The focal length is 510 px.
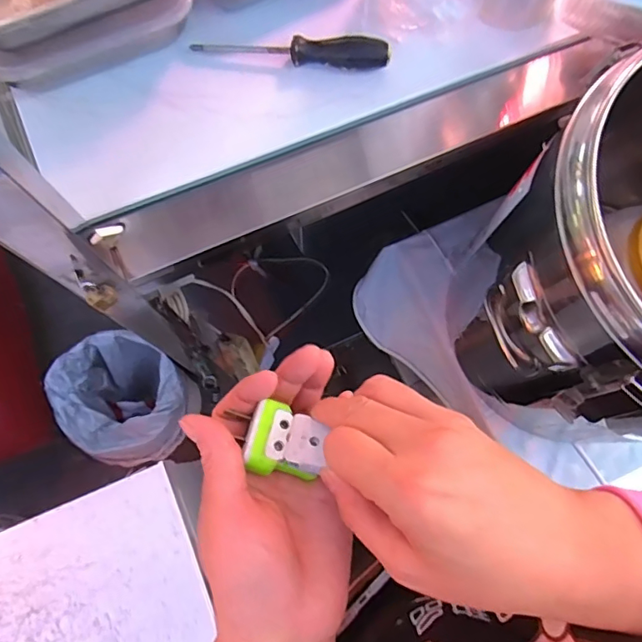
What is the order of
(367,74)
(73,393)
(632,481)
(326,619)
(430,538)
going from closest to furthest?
(430,538) → (326,619) → (367,74) → (632,481) → (73,393)

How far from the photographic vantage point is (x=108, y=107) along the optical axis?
0.501 metres

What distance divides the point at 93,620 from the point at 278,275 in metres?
0.808

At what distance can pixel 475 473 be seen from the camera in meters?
0.221

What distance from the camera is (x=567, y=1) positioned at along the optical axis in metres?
0.492

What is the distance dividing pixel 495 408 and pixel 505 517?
0.469m

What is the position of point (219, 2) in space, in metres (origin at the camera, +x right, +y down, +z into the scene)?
(-0.100, -0.316, 0.508)

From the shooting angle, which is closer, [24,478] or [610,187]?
[610,187]

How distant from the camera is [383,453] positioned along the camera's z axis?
9.02 inches

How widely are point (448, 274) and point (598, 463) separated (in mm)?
308

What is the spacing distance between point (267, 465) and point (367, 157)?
22.26 inches

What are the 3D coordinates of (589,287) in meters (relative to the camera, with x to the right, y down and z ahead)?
(0.194, -0.024, 0.369)

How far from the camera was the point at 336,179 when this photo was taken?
767 mm

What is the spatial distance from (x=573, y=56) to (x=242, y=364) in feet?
2.552

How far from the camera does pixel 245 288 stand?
1261mm

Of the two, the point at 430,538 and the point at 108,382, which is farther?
the point at 108,382

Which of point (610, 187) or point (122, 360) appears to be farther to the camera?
point (122, 360)

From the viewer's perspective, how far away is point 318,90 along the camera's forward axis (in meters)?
0.507

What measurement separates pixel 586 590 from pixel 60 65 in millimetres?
551

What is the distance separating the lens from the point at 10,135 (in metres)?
0.496

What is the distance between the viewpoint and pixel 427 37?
524 mm

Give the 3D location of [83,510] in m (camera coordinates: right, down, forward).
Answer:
(-0.344, 0.275, 0.745)

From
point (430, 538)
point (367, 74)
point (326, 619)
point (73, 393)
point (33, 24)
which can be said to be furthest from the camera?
point (73, 393)
